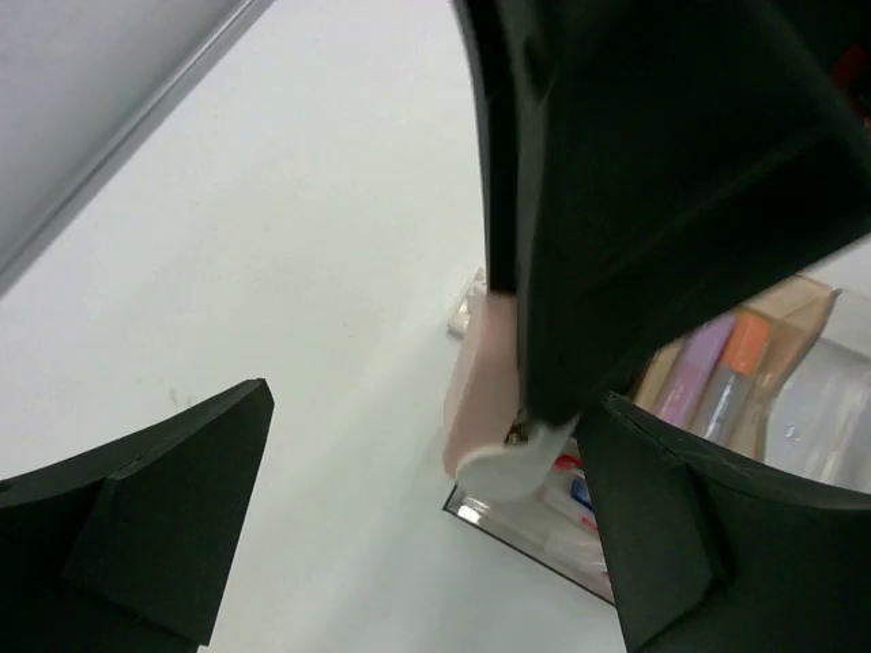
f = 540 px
Operator: How far away is the purple highlighter from the hand's fingertips?
(A) 293 mm (B) 207 mm
Robot: A
